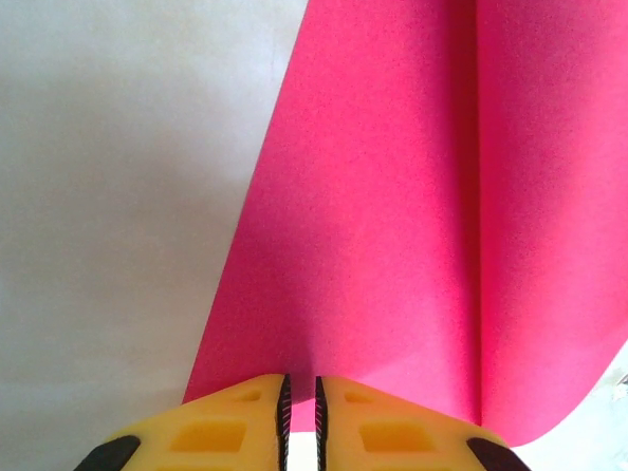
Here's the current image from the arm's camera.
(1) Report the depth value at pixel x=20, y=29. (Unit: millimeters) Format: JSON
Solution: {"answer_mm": 52}
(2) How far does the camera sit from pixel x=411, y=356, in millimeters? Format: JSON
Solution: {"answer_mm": 105}
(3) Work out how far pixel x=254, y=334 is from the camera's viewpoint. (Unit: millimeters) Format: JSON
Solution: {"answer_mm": 84}
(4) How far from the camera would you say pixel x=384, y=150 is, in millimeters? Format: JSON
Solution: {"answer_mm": 80}
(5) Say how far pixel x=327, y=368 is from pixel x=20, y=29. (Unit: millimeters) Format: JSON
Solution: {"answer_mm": 82}
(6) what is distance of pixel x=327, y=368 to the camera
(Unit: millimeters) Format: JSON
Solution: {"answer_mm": 95}
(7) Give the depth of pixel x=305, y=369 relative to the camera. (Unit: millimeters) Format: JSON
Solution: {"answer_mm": 93}
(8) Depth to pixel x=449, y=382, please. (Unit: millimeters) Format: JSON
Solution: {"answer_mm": 114}
